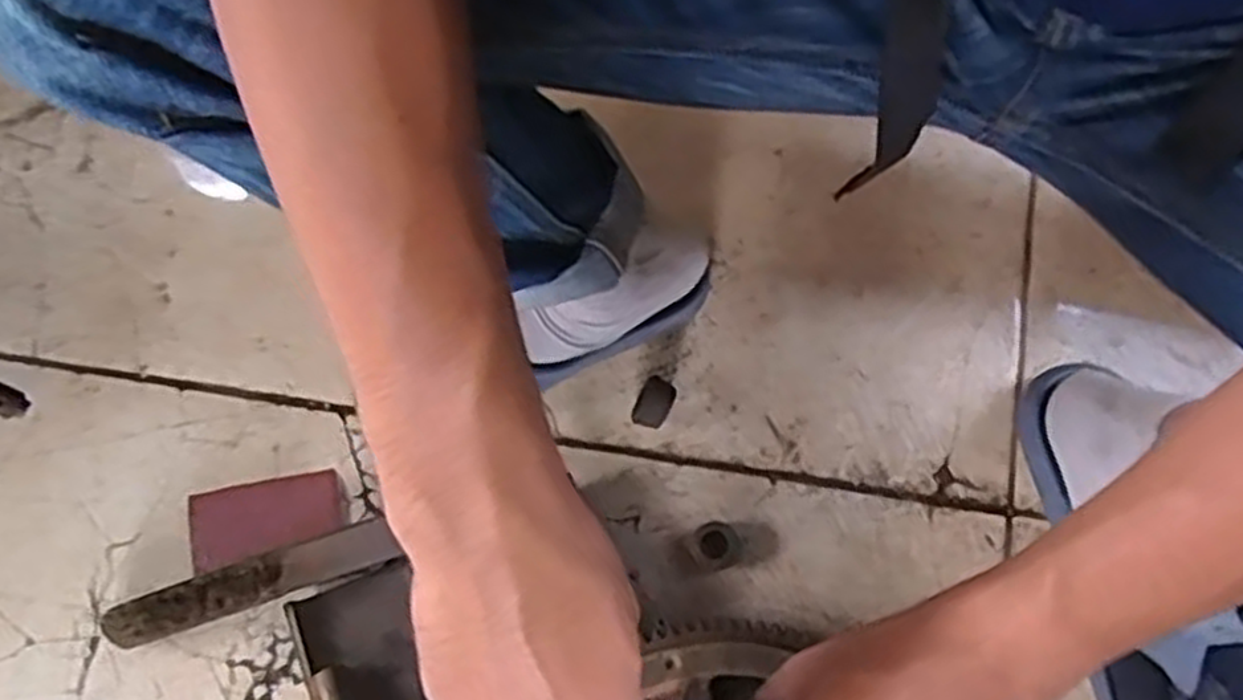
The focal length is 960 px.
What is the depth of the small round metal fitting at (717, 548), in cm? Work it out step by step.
Edge pixels: (693, 544), (741, 545)
Actual size ≈ 3.2 cm
Size in the image = √((741 − 693)² + (545 − 544)²) = 48 px
Distance from the camera = focal length × actual size ÷ size in the image = 960 × 3.2 ÷ 48 = 64.0 cm
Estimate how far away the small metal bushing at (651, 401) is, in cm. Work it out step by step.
Edge pixels: (663, 378), (642, 426)
Actual size ≈ 3.6 cm
Size in the image = √((663 − 642)² + (426 − 378)²) = 52 px
Distance from the camera = focal length × actual size ÷ size in the image = 960 × 3.6 ÷ 52 = 66.5 cm
